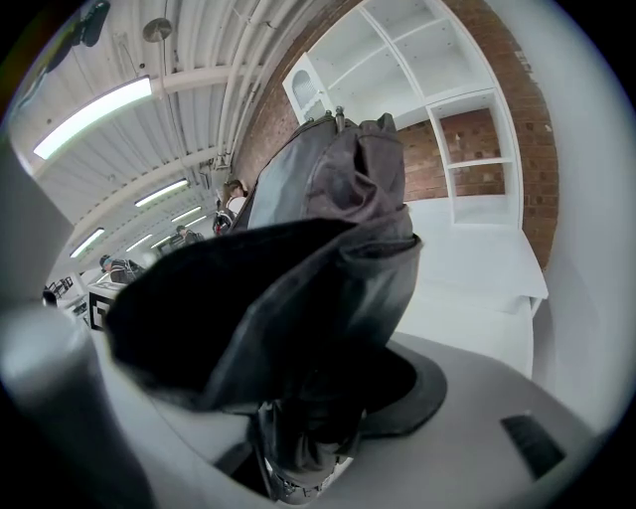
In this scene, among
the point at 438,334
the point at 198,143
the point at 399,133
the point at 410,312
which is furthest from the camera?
the point at 198,143

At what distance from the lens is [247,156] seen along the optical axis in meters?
2.36

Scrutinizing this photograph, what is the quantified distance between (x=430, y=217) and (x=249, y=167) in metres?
3.02

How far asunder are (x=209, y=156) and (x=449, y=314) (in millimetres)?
3986

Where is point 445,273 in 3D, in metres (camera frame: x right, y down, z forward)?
(0.358, 0.060, 0.352)

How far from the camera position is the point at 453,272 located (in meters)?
0.34

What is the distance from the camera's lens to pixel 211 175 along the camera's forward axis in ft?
10.37

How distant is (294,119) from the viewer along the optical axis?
47.81 inches

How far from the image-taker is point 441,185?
2.278 ft

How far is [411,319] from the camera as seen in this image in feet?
1.06

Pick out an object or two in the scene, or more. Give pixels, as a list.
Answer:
- umbrella [319,268]

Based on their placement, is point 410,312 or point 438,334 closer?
point 438,334

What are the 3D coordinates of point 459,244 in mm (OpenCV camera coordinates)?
(496, -31, 418)

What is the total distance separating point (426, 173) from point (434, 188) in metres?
0.10

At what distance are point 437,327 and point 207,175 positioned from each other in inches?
186.31

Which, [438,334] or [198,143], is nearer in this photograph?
[438,334]

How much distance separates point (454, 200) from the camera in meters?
0.51

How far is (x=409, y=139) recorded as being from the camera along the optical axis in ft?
2.26
